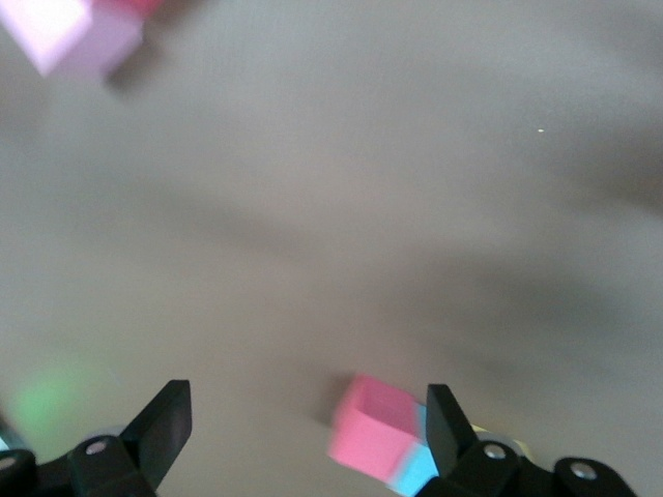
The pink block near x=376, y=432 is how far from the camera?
Approximately 36.3 centimeters.

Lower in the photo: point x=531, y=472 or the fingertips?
Point x=531, y=472.

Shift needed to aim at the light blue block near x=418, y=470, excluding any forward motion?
8.8 centimeters to the right; 15.9 centimeters down.

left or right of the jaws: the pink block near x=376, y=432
Right.

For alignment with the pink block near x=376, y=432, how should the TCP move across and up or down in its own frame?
4.8 centimeters to the right; 11.7 centimeters down.

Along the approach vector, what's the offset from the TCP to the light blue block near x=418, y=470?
Approximately 19.6 centimeters.

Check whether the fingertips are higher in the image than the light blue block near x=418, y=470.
Yes.

